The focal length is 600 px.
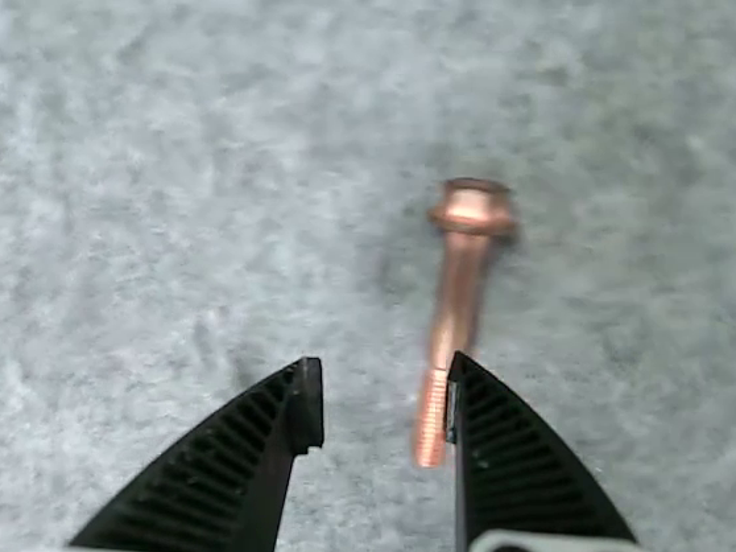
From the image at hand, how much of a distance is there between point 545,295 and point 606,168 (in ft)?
0.107

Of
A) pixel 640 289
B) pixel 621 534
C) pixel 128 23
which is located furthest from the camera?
pixel 640 289

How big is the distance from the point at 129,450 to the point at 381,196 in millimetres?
96

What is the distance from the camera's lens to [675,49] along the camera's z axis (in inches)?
5.28

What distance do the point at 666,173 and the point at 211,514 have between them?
0.399 ft

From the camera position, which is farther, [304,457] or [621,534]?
[304,457]

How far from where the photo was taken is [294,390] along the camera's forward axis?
0.114m

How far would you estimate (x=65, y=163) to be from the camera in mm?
137

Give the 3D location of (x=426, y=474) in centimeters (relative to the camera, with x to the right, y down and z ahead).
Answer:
(1.6, 5.4, 16.4)

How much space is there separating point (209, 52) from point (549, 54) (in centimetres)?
7.5

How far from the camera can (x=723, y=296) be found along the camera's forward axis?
15.0 centimetres

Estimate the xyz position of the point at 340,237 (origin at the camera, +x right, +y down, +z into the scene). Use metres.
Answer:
(-0.007, -0.009, 0.144)

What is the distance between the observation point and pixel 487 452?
98 mm

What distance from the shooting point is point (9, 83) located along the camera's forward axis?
131 millimetres

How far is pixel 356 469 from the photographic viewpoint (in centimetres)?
16.4

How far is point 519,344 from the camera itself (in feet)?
0.502

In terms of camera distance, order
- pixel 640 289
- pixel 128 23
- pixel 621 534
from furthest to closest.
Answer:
pixel 640 289
pixel 128 23
pixel 621 534

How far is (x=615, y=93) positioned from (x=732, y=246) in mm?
48

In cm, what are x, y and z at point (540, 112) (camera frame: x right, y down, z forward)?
(3.9, -3.7, 13.7)

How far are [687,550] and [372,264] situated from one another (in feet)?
0.399

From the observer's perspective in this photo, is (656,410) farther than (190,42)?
Yes

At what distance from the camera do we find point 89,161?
137 millimetres
